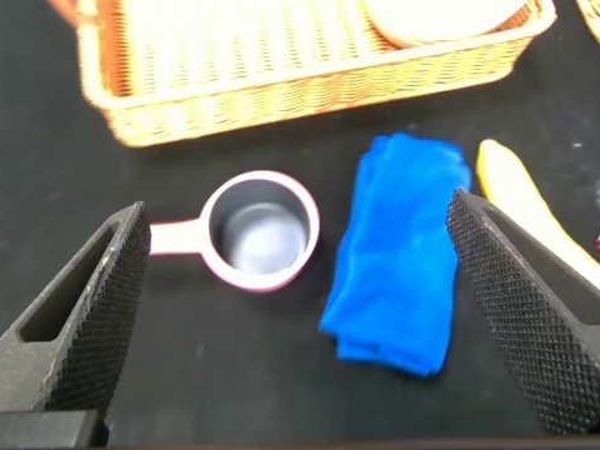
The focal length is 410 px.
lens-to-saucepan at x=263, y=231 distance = 35.6 cm.
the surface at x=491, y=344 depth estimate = 33.7 cm.
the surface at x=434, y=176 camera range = 33.9 cm.
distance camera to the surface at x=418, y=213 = 33.2 cm.
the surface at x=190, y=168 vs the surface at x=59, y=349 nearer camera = The surface at x=59, y=349.
